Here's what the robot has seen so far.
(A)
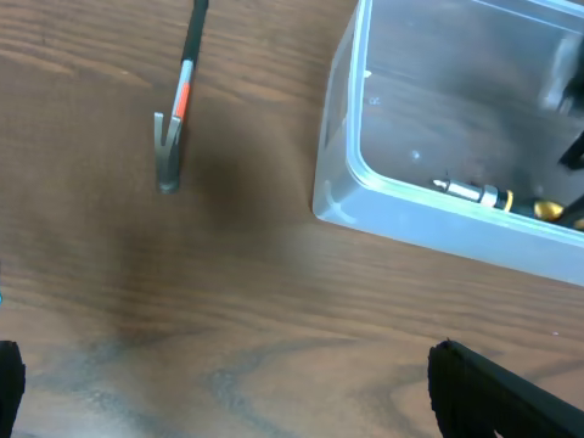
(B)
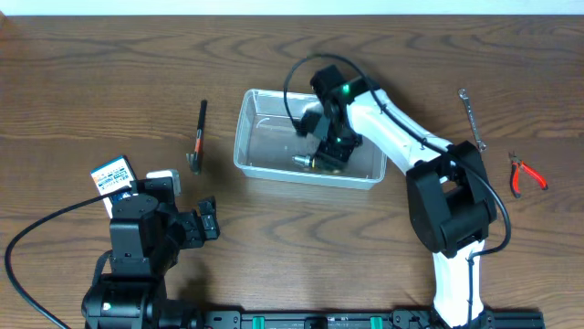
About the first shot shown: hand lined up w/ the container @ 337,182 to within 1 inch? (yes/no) No
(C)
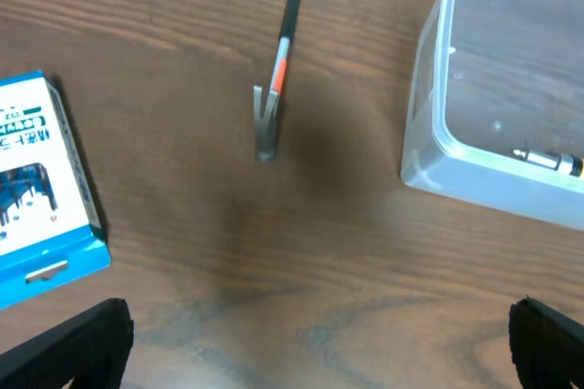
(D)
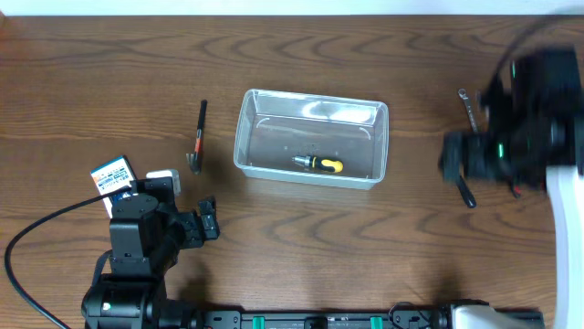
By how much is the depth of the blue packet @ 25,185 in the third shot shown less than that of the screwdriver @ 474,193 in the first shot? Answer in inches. 3.4
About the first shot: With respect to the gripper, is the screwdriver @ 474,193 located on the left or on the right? right
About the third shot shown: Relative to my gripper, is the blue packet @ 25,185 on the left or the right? left
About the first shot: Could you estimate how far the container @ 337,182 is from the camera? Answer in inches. 10.0
